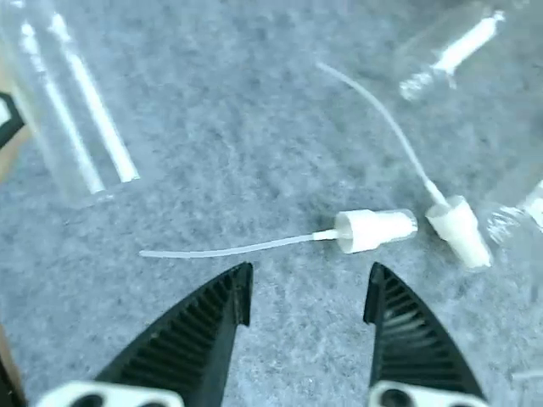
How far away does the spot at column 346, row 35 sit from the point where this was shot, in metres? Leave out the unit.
0.22

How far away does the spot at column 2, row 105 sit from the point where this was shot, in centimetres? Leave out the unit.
18

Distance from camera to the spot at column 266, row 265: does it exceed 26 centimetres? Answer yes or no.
no

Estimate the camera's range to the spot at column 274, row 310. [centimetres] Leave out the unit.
20

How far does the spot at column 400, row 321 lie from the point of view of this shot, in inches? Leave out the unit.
4

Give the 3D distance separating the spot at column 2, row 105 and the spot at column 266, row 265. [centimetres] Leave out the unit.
15

